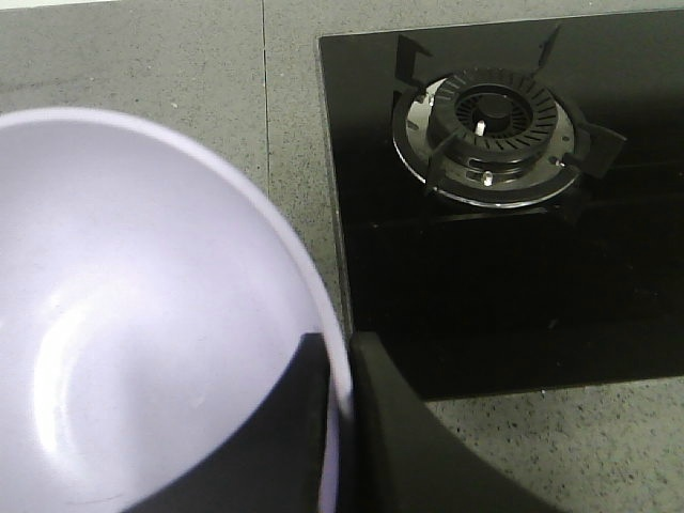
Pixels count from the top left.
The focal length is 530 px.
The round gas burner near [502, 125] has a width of 160 mm.
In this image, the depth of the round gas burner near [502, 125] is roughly 466 mm.
